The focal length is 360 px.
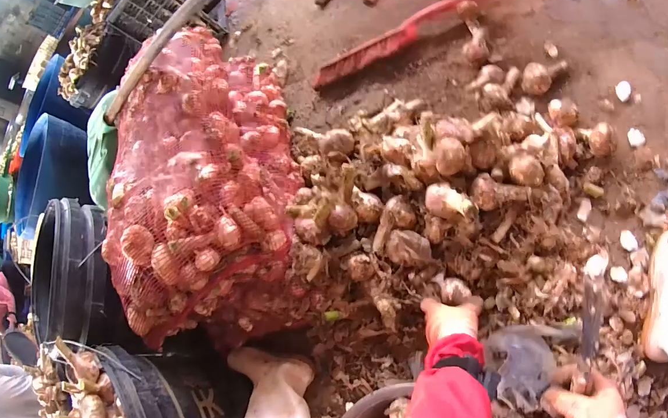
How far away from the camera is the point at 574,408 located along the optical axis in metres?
0.28

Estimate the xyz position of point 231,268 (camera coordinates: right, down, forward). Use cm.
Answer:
(-17.5, 9.5, 58.1)

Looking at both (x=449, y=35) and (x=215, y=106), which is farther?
(x=449, y=35)

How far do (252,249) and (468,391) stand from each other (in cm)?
39.5

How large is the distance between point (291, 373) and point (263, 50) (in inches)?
38.99

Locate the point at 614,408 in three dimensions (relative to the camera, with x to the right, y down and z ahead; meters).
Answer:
(0.285, 0.219, 0.251)

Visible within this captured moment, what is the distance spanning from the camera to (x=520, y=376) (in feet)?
1.57

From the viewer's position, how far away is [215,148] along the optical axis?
60.8cm

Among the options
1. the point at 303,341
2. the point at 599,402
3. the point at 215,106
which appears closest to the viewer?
the point at 599,402

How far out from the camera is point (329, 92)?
89.6cm

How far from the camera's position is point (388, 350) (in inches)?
25.99

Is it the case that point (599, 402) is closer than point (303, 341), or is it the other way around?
point (599, 402)

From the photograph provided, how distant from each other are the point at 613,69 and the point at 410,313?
0.69 m

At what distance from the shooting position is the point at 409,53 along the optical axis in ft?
2.65

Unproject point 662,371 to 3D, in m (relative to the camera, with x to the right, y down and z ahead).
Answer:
(0.575, 0.302, 0.394)

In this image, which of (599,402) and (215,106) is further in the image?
(215,106)

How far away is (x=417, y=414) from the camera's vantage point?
1.137 ft

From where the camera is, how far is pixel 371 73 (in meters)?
0.84

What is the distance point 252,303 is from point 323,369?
0.704ft

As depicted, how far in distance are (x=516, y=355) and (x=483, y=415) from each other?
0.710ft

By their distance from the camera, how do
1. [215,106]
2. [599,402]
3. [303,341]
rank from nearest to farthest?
[599,402] < [215,106] < [303,341]

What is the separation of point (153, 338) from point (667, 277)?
0.96 m

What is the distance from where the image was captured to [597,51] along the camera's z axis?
1.924 feet
